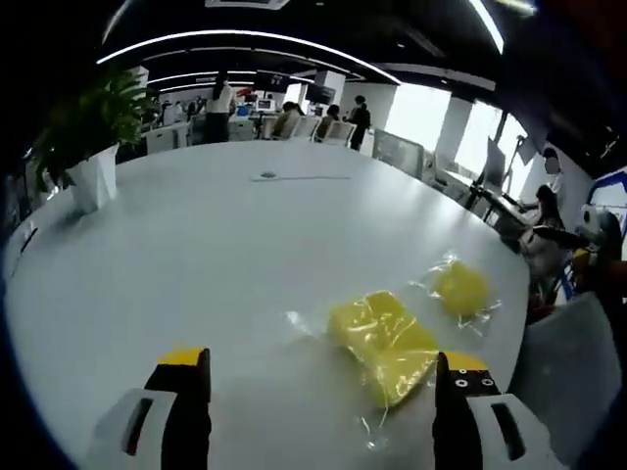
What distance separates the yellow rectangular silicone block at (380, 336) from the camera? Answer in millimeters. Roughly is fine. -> Approximately 143 mm.
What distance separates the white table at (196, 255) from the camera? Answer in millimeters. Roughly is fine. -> Approximately 212 mm.
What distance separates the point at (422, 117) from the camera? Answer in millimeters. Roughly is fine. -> Approximately 3457 mm.
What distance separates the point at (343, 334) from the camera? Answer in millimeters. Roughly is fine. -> Approximately 146 mm.
